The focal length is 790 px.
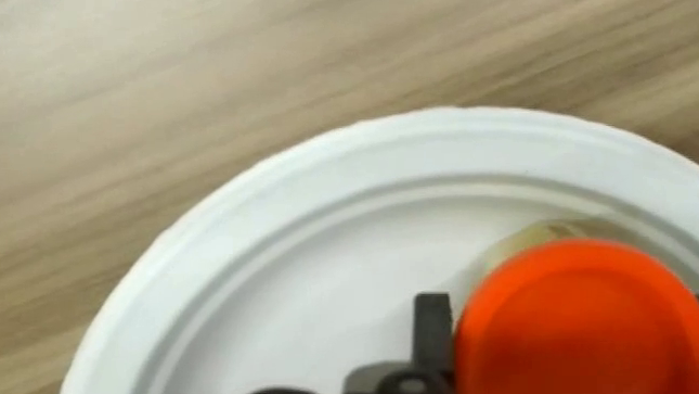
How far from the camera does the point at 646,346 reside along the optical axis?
0.474 feet

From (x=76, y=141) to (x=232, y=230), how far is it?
0.052 meters

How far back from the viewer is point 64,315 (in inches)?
8.73

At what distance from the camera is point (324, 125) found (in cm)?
20.5

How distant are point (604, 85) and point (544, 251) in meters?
0.070

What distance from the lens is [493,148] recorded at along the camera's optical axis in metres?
0.183

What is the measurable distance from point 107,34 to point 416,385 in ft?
0.423

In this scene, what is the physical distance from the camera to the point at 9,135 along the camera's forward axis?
0.699ft

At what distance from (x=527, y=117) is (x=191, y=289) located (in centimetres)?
8.9

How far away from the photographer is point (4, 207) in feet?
0.712

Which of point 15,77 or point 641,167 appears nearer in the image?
point 641,167

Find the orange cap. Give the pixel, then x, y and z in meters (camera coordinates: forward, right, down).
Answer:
[587,369], at (0.147, 0.045, 0.033)

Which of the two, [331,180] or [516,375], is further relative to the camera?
[331,180]

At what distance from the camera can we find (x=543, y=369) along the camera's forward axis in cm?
14.7

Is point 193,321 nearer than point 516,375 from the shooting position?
No

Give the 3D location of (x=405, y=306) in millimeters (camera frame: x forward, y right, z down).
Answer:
(211, 15, 29)

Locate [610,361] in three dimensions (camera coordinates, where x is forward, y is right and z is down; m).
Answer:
(0.146, 0.050, 0.031)

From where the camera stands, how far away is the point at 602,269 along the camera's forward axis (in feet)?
0.467
